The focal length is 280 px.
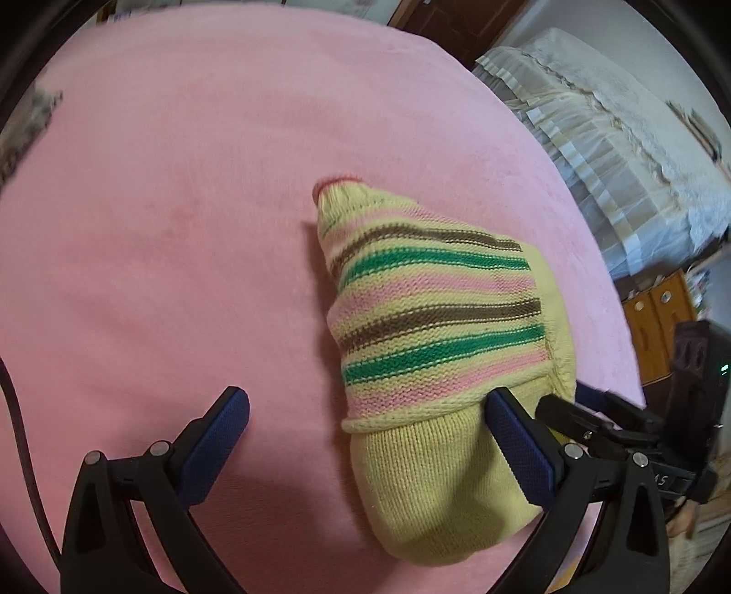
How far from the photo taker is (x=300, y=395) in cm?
15.1

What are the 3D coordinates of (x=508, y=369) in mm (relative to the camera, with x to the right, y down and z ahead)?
(78, 32, 136)

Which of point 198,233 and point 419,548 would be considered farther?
point 198,233

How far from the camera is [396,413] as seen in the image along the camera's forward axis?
0.113 m

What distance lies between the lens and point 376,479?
11.6 cm

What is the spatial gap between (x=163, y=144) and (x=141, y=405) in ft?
0.749

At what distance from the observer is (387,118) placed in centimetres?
30.8

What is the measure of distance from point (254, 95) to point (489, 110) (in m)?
0.577

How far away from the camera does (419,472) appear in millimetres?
110

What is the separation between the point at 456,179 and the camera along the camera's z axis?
0.972 feet

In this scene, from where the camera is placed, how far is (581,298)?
316mm

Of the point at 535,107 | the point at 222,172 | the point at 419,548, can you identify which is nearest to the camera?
the point at 419,548

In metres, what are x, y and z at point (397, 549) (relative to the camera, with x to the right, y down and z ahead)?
(0.017, 0.124, 0.106)

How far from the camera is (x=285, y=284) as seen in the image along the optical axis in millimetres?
172

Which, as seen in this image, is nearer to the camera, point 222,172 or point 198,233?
point 198,233

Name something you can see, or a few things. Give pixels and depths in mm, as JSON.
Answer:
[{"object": "pink bed cover", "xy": [183, 206], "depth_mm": 167}, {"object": "yellow knitted garment", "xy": [439, 366], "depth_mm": 118}]

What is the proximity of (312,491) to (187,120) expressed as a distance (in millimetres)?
343

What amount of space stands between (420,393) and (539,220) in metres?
0.374
